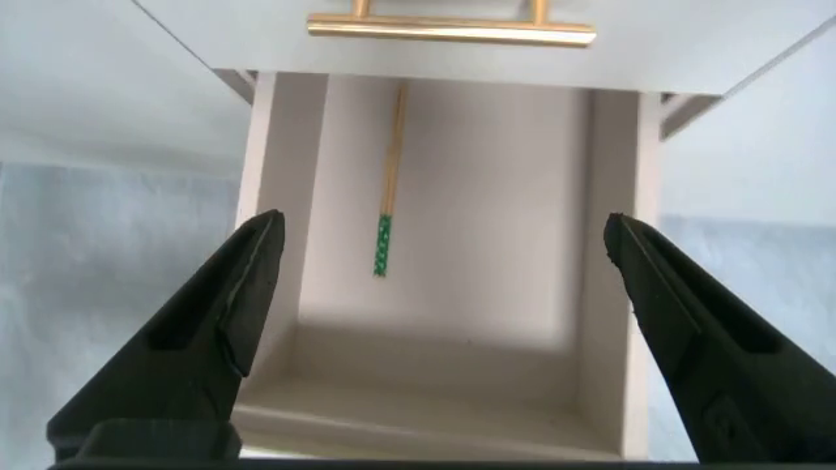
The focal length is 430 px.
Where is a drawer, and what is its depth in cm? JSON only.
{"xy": [681, 46], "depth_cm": 25.2}
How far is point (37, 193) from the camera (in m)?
0.908
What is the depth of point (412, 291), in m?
0.487
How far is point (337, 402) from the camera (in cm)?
41.1
